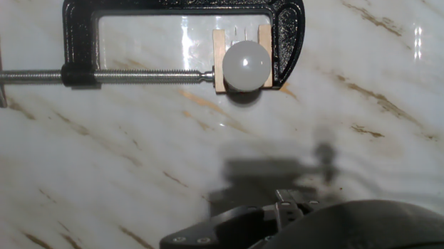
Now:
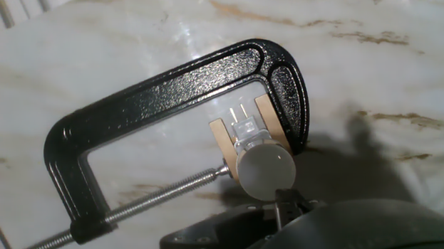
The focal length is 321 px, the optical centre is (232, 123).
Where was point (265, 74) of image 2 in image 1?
[275, 9]
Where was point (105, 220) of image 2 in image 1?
[94, 74]
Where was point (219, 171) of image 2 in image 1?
[205, 74]
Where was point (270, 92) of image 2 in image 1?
[274, 26]
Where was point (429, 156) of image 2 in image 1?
[381, 136]
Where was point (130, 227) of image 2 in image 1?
[111, 93]
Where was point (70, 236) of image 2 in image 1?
[58, 75]
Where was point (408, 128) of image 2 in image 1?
[373, 106]
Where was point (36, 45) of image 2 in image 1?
out of view
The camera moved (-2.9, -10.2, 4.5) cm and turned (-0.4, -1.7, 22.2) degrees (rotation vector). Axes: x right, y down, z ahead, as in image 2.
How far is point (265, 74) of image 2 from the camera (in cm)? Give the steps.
Same point in image 1: (275, 9)
Lens distortion: small
Corrected for the turn = (275, 9) rotated by (0.4, 1.7, -22.2) degrees = (238, -3)
Parallax in y = -3 - 74 = -77 px
Pixels from centre = -3 - 123 = -126 px
Depth = (focal length * move down - pixels from centre * move ahead) / parallax = (321 * (-10.2) - (-126) * 4.5) / (-77) = (-3274.2 - (-567)) / (-77) = -2707.2 / (-77) = 35.2 cm
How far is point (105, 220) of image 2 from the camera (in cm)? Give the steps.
Same point in image 1: (94, 74)
Lens distortion: small
Corrected for the turn = (94, 74) rotated by (0.4, 1.7, -22.2) degrees = (96, 126)
Parallax in y = 126 - 220 = -94 px
Pixels from centre = 126 - 123 = 3 px
Depth = (focal length * move down - pixels from centre * move ahead) / parallax = (321 * (-10.2) - 3 * 4.5) / (-94) = (-3274.2 - 13.5) / (-94) = -3287.7 / (-94) = 35.0 cm
